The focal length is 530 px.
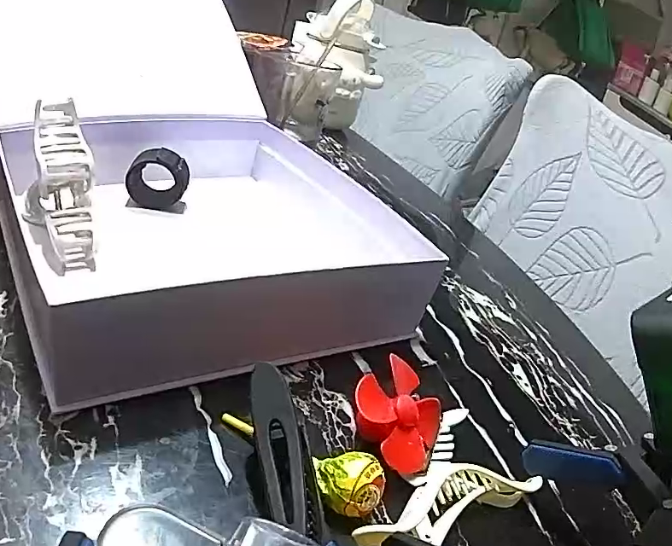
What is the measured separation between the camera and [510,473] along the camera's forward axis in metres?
0.26

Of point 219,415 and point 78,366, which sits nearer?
point 78,366

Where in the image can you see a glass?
(293,78)

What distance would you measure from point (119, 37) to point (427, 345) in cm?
34.2

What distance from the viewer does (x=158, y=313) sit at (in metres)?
0.20

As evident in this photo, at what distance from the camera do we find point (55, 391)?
0.626 feet

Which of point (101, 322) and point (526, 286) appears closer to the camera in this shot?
point (101, 322)

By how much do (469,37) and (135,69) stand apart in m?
0.72

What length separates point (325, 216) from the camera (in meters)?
0.39

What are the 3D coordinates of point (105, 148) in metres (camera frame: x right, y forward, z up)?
(-0.166, 0.364, 0.101)

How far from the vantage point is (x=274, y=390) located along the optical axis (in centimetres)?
20.3

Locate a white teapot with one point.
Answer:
(340, 52)

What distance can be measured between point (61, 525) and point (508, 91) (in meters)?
0.82

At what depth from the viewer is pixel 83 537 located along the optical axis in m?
0.09

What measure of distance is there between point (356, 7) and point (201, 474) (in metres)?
0.60

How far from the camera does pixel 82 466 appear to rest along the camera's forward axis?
180 mm

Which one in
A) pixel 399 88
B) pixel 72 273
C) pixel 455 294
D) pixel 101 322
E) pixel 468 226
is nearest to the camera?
pixel 101 322

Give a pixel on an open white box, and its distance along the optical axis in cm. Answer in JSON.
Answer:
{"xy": [233, 308], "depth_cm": 22.6}

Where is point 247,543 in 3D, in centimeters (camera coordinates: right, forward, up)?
(-1.8, 10.5, -6.0)

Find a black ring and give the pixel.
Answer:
[158, 177]

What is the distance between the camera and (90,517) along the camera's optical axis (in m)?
0.16
